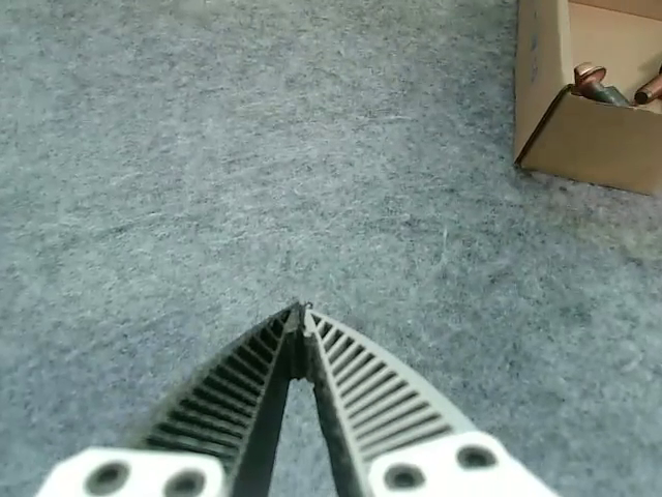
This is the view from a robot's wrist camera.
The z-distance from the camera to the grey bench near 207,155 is 22.4 centimeters.
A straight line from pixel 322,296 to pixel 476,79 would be 16.0 centimeters long.
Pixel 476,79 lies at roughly 26.3 centimeters from the camera.
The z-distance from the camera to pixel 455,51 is 27.4 centimeters.
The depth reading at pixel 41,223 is 20.1 centimeters.
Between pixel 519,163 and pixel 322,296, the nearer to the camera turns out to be pixel 322,296.
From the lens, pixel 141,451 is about 7.7 centimeters away.
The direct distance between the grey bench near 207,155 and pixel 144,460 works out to 17.1 centimeters.
